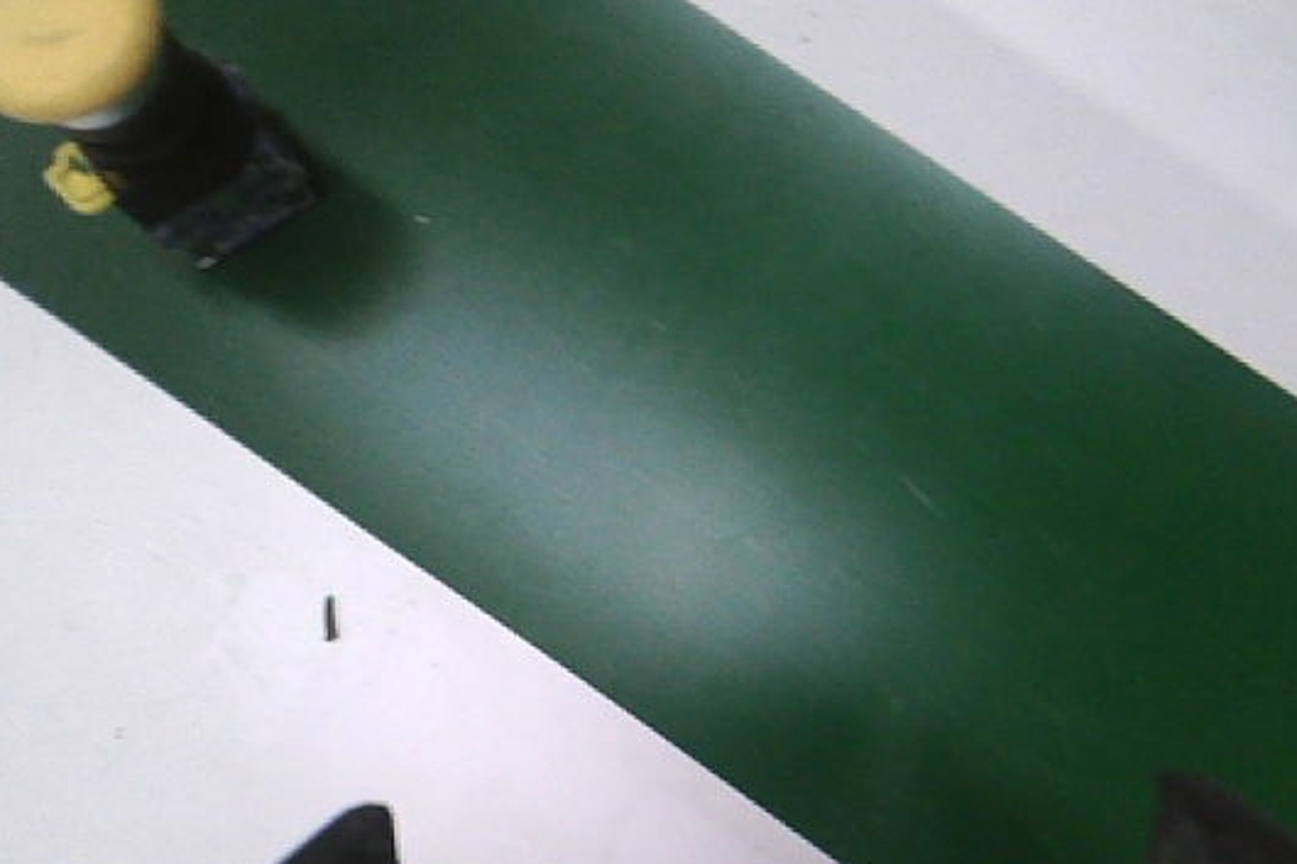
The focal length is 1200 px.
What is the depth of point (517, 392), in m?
0.282
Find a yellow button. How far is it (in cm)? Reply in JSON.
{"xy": [69, 57], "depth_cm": 20.7}
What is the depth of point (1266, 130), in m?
0.368
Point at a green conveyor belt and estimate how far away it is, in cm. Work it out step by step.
Pixel: (906, 517)
Edge pixels: (658, 726), (1008, 215)
Apparent size = √((1008 − 658)² + (726 − 215)²) = 619 px
Real size ≈ 14.5 cm
Distance = focal length × real size / apparent size = 1200 × 14.5 / 619 = 28.1 cm
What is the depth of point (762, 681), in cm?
27.4
